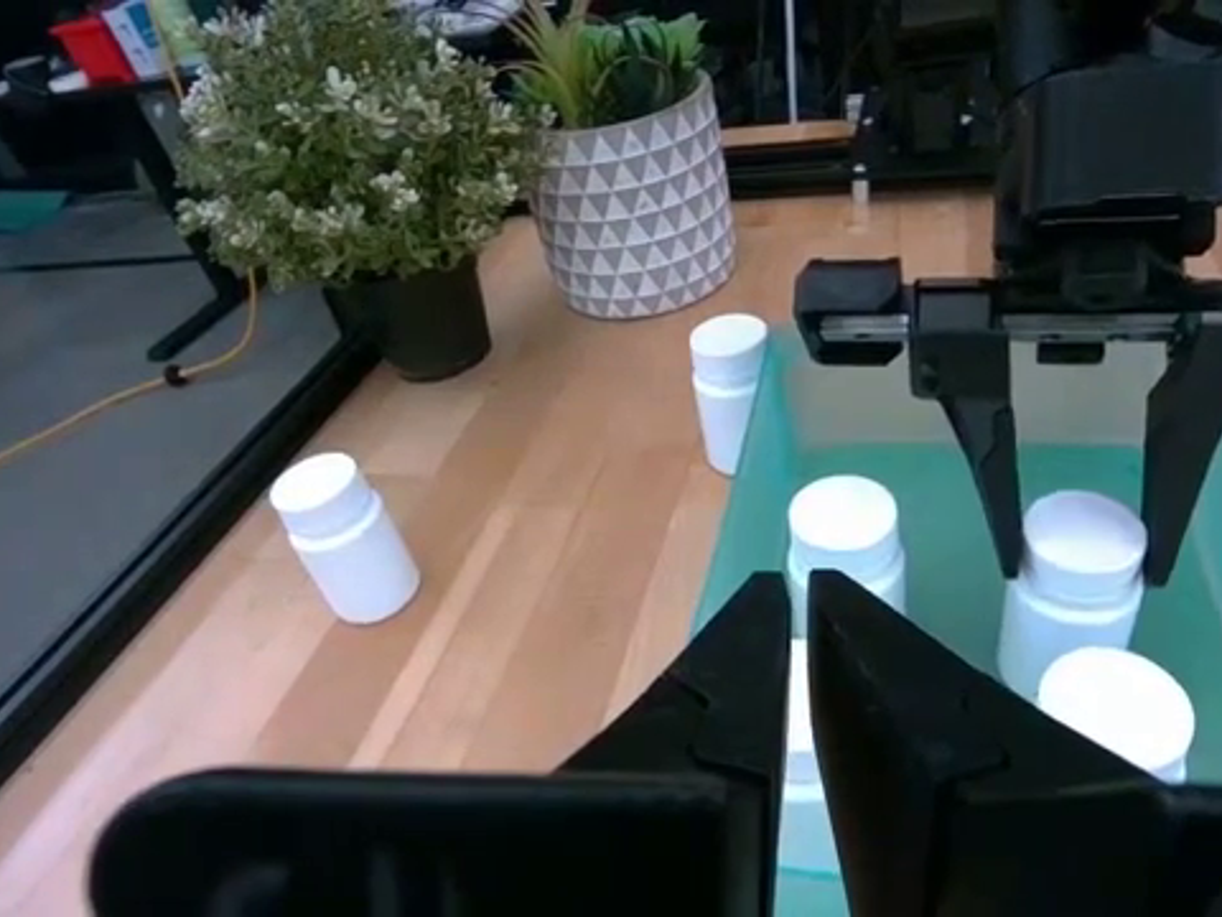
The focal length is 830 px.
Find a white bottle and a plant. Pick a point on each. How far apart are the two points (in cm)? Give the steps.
White bottle: at (347, 543), depth: about 34.7 cm
Plant: at (360, 164), depth: about 40.3 cm
Gap in the image plane: about 18.2 cm
Depth gap = 40.3 - 34.7 = 5.6 cm
Distance = sqrt(gap in the image plane^2 + depth gap^2) = sqrt(18.2^2 + 5.6^2) = 19.0 cm
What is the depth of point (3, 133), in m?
3.765
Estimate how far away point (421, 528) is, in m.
0.420
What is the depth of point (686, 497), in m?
0.407
